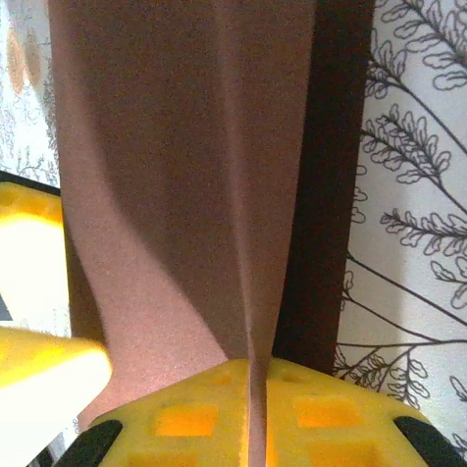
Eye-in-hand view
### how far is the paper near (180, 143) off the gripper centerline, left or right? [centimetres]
Left by 1.9 cm.

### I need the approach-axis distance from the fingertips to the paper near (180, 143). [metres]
Roughly 0.027 m.

